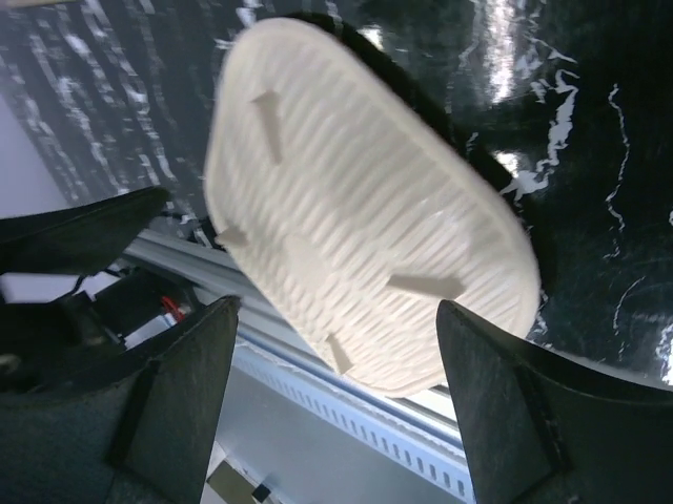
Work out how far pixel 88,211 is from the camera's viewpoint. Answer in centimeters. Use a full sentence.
Pixel 88,211 has a depth from the camera of 21.4 cm.

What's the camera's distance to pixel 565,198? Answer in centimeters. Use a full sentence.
Along the camera's viewing axis, pixel 565,198 is 14.5 cm out.

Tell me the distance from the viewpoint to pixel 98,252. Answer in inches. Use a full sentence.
Pixel 98,252 sits 9.3 in from the camera.

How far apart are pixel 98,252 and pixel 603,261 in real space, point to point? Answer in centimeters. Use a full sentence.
Measured in 3D, the distance from pixel 98,252 to pixel 603,261 is 25.2 cm.

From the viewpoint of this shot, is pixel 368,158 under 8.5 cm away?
no

